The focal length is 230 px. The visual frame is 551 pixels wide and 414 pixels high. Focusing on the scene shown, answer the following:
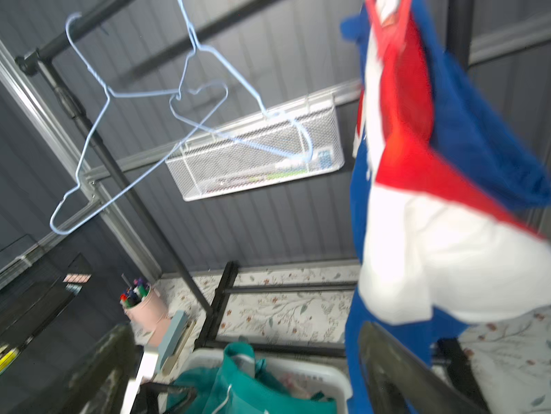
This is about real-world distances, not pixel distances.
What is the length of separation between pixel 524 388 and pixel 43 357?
1.05 m

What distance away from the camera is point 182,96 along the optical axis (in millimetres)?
559

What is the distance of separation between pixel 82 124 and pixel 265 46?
0.39 metres

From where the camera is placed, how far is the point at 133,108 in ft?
1.94

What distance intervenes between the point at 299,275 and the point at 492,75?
0.60m

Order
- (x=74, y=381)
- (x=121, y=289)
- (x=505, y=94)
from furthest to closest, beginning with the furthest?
(x=121, y=289) > (x=505, y=94) > (x=74, y=381)

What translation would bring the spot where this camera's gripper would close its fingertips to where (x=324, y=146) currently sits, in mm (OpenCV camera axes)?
(105, -162, 382)

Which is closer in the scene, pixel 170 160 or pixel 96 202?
pixel 170 160

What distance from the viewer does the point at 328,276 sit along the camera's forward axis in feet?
2.32

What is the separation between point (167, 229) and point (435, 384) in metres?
0.89

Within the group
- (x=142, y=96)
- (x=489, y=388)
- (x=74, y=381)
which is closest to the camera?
(x=74, y=381)

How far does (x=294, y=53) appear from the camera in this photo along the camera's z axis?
0.48 m

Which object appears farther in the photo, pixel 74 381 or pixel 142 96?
pixel 142 96

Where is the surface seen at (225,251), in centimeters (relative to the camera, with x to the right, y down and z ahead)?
(-19.0, 15.3, 85.2)

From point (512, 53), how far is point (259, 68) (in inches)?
17.84

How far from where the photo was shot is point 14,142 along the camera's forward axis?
56.4cm

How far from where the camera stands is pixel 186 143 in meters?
0.60

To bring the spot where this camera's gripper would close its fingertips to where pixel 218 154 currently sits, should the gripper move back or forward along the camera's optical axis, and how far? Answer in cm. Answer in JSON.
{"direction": "forward", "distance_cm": 41.5}

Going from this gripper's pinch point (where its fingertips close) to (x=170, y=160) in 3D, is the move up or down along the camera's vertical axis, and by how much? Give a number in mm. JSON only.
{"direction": "up", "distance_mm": 152}

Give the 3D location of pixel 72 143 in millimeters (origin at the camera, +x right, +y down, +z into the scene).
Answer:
(-657, -192, 679)

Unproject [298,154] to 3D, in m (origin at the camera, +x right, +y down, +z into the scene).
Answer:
(0.047, -0.106, 0.504)

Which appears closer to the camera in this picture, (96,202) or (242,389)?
(242,389)

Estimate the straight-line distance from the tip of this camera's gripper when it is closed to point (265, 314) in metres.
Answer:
0.61

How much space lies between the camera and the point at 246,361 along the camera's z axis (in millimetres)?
437

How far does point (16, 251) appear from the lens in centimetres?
54.0

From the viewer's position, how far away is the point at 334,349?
1.715 feet

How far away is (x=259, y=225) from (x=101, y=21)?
22.80 inches
